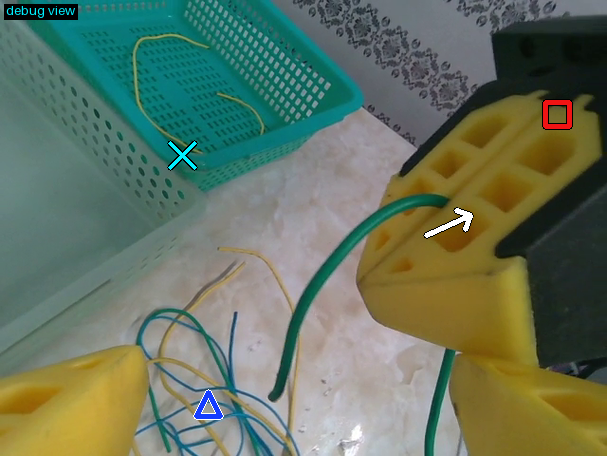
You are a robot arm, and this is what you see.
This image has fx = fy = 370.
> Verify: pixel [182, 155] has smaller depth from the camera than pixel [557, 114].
no
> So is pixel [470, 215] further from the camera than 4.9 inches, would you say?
no
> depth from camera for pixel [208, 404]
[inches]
11.4 inches
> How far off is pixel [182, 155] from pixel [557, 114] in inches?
9.6 inches
